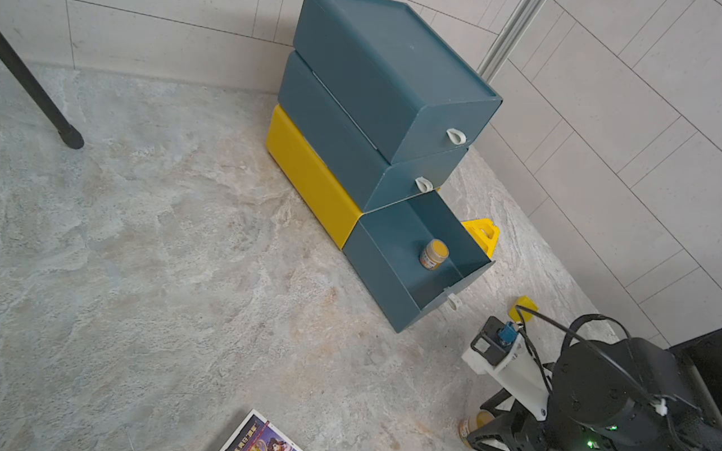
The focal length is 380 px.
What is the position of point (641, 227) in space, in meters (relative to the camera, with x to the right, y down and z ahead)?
(0.516, 0.004, 0.656)

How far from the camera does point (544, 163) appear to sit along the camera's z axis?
791 millimetres

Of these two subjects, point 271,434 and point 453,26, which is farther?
point 453,26

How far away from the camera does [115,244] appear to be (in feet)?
1.270

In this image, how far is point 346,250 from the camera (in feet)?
1.620

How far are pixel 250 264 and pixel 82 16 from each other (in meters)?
0.349

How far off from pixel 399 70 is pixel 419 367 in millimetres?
313

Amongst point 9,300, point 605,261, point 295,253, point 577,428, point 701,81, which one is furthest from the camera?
point 605,261

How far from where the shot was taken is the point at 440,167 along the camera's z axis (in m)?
0.513

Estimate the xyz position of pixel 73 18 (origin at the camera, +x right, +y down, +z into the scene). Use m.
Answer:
(-0.339, -0.229, 0.484)

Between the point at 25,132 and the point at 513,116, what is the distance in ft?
2.697

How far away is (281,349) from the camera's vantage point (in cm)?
38.7

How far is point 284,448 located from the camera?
326 mm

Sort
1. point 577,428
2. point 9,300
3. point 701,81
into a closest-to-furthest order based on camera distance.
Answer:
point 577,428 < point 9,300 < point 701,81

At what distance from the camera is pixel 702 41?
572 millimetres

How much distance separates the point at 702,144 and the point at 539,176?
0.277m

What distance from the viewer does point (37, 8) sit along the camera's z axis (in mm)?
465

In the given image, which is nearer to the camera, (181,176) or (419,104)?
(419,104)

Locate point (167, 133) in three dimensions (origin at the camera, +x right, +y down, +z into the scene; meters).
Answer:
(-0.243, -0.107, 0.502)

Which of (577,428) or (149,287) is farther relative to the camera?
(149,287)

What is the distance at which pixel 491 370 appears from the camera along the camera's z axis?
0.364 m

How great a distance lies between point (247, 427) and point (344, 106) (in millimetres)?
319

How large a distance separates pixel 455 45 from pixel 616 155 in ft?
1.232
